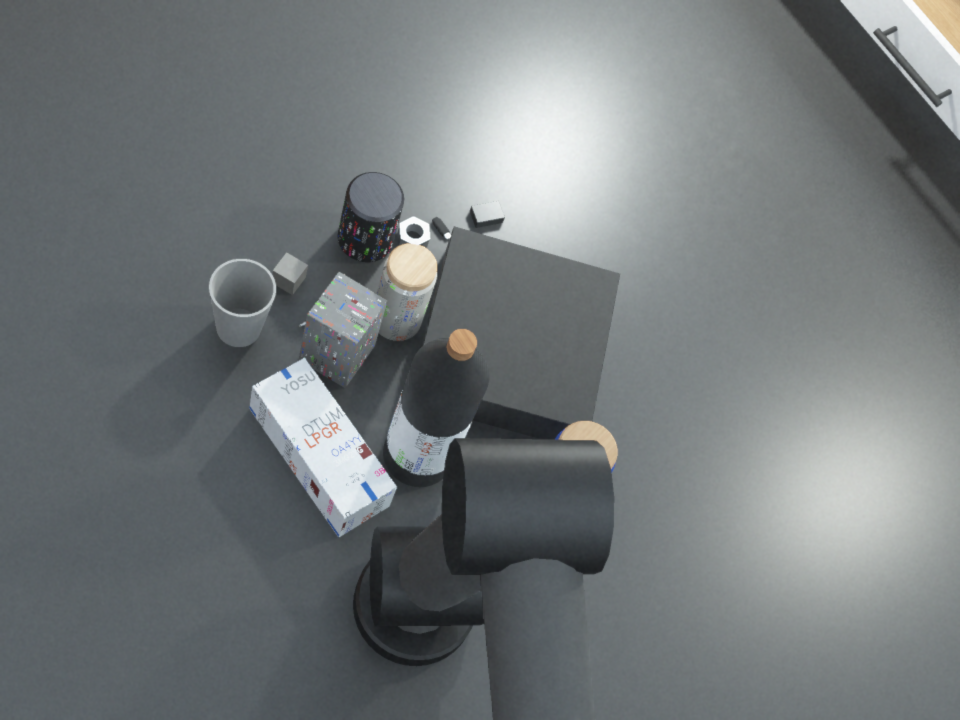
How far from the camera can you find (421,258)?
1.803m

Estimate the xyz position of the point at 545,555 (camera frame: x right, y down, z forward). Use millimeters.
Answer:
(52, 154, 1171)

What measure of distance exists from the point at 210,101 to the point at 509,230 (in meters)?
0.442

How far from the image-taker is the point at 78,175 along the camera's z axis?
1.930 metres

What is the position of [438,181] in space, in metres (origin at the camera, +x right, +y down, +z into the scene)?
(-0.057, -0.244, 2.033)

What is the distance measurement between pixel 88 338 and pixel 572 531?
2.893ft

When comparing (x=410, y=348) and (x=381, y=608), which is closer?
(x=381, y=608)

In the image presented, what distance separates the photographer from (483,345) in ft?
6.108

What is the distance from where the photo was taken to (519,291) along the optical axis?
1.907 metres

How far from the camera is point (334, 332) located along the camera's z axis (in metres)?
1.765

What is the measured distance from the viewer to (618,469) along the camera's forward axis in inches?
74.47

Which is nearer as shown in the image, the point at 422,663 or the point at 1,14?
the point at 422,663

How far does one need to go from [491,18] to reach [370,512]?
0.804 metres

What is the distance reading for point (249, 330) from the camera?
1.817m

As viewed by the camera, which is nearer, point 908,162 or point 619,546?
point 619,546

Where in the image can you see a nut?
(414, 227)

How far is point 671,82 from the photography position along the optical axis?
218.8cm

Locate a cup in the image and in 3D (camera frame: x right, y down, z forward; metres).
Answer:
[241, 297], at (-0.299, -0.078, 1.865)

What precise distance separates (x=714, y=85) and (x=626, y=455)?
0.627 meters
